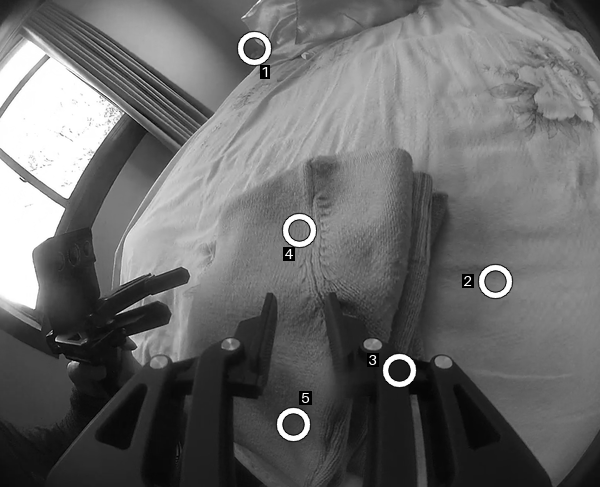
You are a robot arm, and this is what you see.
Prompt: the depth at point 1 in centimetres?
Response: 149.4

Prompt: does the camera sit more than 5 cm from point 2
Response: Yes

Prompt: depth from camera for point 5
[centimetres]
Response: 12.0

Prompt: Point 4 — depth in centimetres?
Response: 17.3

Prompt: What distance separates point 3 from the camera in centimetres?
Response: 6.7

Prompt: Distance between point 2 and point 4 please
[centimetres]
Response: 15.0

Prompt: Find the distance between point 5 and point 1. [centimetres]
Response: 230.0

